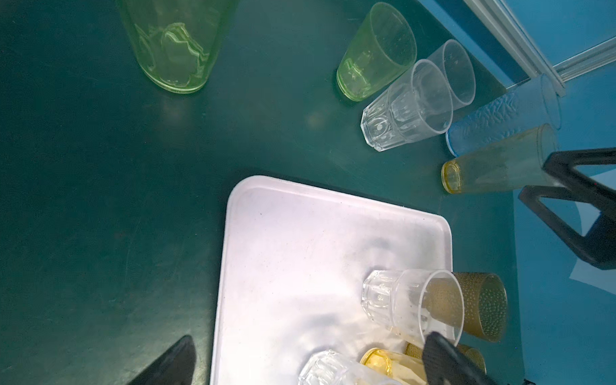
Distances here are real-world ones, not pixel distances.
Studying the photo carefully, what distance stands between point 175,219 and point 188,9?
0.478 ft

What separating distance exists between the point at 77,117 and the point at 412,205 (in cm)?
40.4

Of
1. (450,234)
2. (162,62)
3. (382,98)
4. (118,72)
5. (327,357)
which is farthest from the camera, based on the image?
(450,234)

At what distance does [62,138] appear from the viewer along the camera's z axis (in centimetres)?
17.3

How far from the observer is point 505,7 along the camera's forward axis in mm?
450

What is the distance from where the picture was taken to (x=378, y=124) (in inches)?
11.74

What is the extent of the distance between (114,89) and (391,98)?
10.74 inches

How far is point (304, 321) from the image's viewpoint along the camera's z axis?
0.25 meters

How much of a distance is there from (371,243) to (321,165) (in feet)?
0.41

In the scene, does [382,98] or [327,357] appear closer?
[327,357]

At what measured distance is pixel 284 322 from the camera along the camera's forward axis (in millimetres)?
234

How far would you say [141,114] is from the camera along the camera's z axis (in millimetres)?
200

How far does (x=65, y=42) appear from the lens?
7.18 inches

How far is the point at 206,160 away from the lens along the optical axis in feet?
0.72

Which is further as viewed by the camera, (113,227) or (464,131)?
(464,131)

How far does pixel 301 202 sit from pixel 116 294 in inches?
7.04

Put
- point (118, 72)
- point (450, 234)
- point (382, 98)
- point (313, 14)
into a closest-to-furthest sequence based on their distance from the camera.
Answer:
point (118, 72) → point (382, 98) → point (313, 14) → point (450, 234)

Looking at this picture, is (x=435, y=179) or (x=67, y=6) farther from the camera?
(x=435, y=179)

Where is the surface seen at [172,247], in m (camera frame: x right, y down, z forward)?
(-0.118, 0.046, 0.196)

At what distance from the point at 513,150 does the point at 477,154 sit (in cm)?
4.9

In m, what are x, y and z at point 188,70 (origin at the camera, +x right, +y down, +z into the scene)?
(-0.092, -0.088, 0.182)

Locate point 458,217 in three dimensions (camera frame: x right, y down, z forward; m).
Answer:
(0.292, 0.047, 0.433)

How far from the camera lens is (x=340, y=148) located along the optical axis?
1.007 feet
